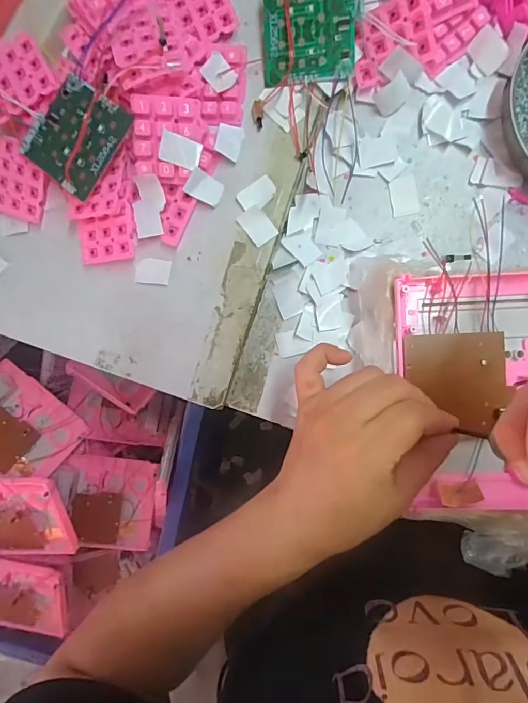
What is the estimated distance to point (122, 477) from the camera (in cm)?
64.8

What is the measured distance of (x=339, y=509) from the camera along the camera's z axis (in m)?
0.22

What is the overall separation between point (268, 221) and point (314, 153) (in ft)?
0.21

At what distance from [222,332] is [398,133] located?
0.21 m

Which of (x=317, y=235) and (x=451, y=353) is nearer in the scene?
(x=451, y=353)

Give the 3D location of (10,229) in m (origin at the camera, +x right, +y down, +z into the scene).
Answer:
(-0.217, -0.104, 0.353)

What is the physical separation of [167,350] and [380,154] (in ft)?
0.76

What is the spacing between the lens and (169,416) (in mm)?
681

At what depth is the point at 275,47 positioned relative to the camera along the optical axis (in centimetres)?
31.6

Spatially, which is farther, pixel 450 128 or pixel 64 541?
pixel 64 541

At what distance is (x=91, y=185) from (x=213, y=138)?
0.329 ft

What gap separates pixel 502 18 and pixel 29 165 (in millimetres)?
377

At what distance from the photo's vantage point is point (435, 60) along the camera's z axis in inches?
12.24

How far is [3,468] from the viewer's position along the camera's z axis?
618 mm

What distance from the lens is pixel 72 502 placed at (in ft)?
2.03

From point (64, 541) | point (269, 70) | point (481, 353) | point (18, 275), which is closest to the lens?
point (481, 353)

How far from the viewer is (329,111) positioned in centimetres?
31.9

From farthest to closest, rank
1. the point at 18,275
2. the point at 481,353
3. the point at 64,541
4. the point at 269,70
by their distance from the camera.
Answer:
the point at 64,541 > the point at 18,275 > the point at 269,70 > the point at 481,353

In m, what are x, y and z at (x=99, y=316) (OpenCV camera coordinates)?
(-0.138, -0.029, 0.347)

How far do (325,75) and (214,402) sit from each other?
26.6 cm

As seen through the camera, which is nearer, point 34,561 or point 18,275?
point 18,275

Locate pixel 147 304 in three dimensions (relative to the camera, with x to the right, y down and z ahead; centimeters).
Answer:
(-9.6, -3.9, 34.0)

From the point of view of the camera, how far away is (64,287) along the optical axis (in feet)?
1.15
